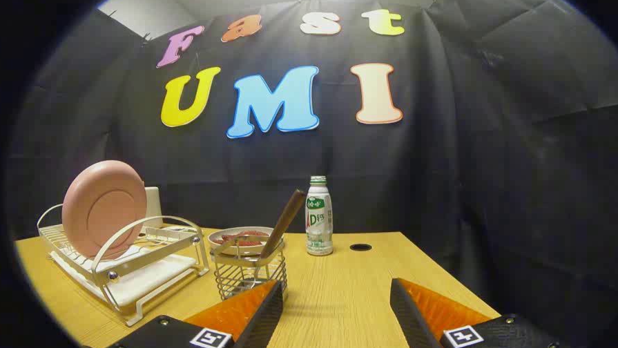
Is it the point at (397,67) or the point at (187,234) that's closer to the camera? The point at (187,234).
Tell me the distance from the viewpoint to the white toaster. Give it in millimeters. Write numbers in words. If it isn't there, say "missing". missing
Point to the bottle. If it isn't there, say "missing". (319,216)
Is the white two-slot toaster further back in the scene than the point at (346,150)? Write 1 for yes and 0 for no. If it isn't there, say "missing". missing
